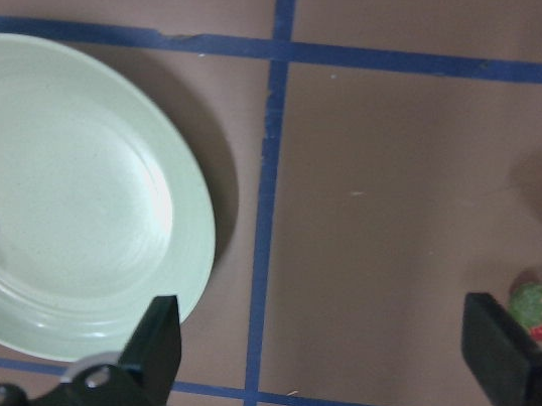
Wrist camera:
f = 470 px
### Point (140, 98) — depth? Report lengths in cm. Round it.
Roughly 24 centimeters from the viewpoint.

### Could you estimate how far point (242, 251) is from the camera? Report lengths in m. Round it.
0.27 meters.

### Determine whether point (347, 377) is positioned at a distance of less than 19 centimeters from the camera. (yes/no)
No.

